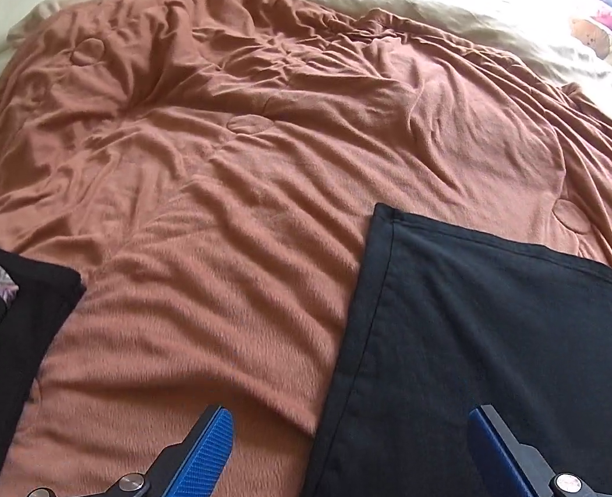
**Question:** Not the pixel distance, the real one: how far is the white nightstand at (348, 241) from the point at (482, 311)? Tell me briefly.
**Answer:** I don't see the white nightstand anywhere in the frame.

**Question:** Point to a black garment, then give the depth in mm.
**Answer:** (548, 374), 194 mm

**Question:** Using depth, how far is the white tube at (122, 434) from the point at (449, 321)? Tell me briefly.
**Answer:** I'd need a view that shows the white tube, and this one doesn't.

